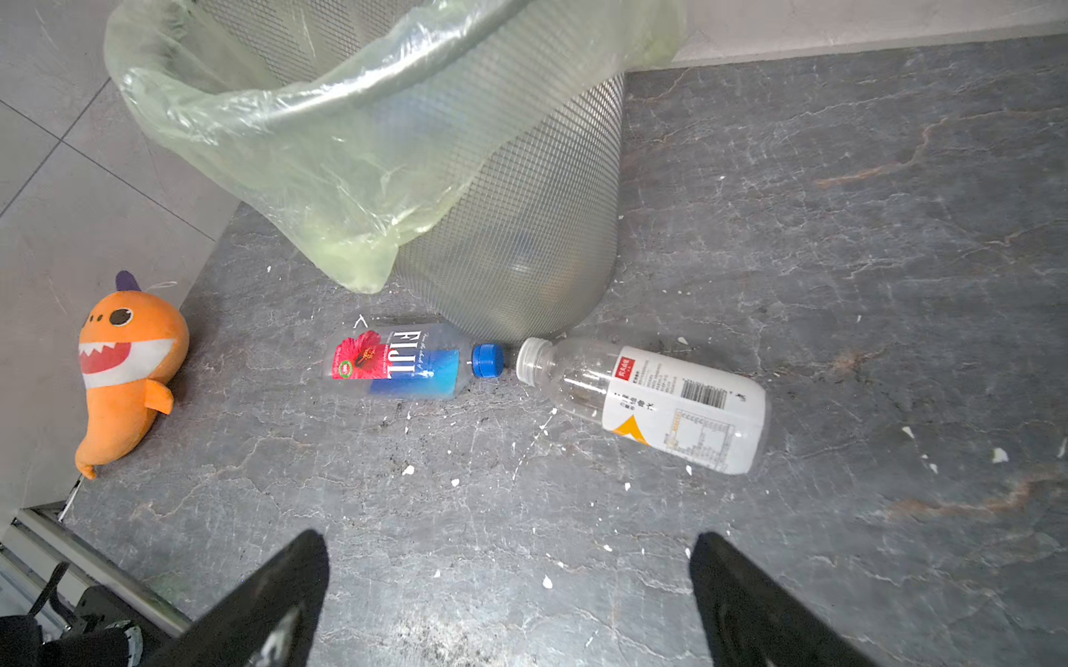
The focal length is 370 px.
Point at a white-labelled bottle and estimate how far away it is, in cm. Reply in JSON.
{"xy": [687, 408], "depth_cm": 25.9}
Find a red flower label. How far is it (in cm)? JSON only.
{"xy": [357, 355], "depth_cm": 35.7}
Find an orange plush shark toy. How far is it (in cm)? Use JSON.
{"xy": [135, 332], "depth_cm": 44.8}
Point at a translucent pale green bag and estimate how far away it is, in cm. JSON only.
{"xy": [346, 114], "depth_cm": 12.8}
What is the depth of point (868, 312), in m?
0.310
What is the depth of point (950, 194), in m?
0.324
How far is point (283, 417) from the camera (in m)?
0.438
